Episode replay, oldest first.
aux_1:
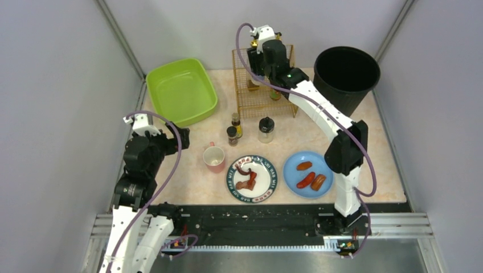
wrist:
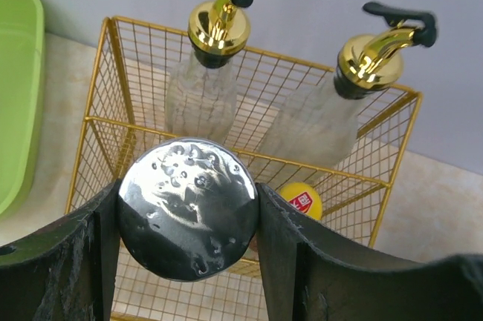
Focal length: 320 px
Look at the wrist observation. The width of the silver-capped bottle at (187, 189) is 0.055 meters.
